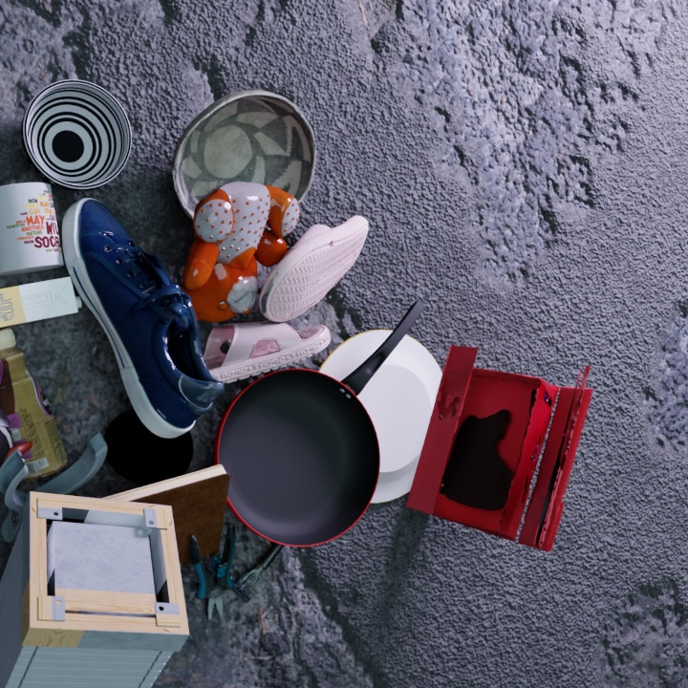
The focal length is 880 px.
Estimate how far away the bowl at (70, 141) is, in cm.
98.8
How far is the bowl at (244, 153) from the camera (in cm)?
104.2
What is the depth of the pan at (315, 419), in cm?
107.1
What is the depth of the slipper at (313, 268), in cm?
106.3
